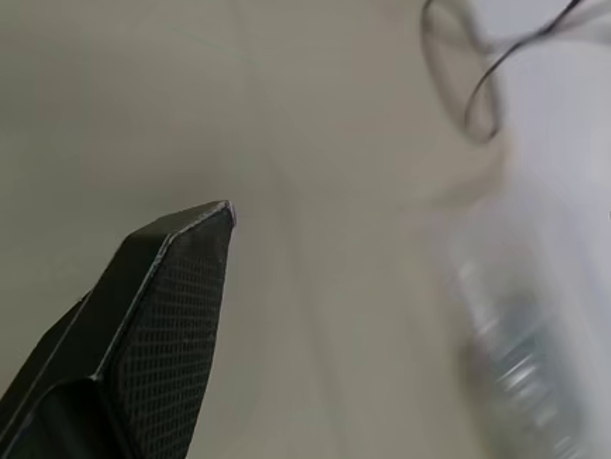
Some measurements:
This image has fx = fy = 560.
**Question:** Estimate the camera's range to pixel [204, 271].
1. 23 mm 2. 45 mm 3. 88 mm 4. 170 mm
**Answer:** 3. 88 mm

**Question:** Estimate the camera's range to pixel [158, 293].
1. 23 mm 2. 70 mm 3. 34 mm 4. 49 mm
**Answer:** 2. 70 mm

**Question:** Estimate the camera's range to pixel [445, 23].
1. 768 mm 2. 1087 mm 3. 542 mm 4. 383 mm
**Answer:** 3. 542 mm

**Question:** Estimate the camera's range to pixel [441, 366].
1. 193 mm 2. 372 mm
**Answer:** 2. 372 mm

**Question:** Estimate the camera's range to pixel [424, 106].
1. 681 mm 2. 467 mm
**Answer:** 2. 467 mm

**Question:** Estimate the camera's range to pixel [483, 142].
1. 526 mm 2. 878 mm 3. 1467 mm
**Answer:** 1. 526 mm

